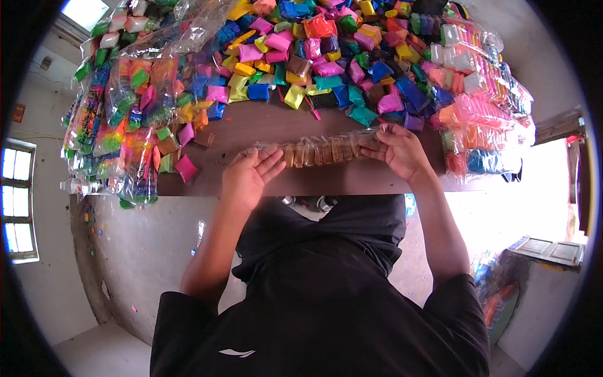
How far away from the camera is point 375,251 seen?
1.485ft

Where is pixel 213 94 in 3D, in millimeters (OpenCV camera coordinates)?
(-221, -247, 434)

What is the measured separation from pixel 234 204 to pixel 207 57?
43.0 cm

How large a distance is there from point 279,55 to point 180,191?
0.453m

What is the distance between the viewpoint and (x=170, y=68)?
0.379 m

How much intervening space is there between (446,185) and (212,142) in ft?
2.062

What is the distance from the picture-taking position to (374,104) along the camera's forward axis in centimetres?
42.0

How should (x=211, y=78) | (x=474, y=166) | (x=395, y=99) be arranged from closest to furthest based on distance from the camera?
(x=474, y=166) → (x=395, y=99) → (x=211, y=78)

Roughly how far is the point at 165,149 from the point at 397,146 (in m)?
0.591

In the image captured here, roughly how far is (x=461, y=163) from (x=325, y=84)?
1.241 ft

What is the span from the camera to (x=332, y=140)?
0.389m

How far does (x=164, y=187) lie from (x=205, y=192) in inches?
6.20

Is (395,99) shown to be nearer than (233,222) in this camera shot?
No

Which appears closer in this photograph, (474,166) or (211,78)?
(474,166)

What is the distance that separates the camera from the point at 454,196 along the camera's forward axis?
978mm

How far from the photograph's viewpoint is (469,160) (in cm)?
29.0

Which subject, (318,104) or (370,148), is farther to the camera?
(318,104)

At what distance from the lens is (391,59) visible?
0.378 meters

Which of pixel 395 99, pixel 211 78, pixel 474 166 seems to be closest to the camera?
pixel 474 166

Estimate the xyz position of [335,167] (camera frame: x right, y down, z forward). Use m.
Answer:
(0.087, -0.047, 0.440)

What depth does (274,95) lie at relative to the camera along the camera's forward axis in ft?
1.477

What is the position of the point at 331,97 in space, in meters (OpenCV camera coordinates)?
(0.082, -0.220, 0.430)

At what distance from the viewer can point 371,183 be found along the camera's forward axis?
43.8 cm
